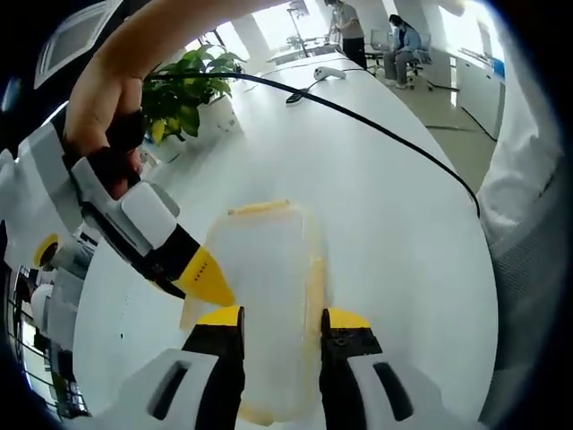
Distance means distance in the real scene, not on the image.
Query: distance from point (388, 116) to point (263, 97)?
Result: 538 millimeters
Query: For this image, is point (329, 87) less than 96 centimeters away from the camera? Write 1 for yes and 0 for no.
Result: 1
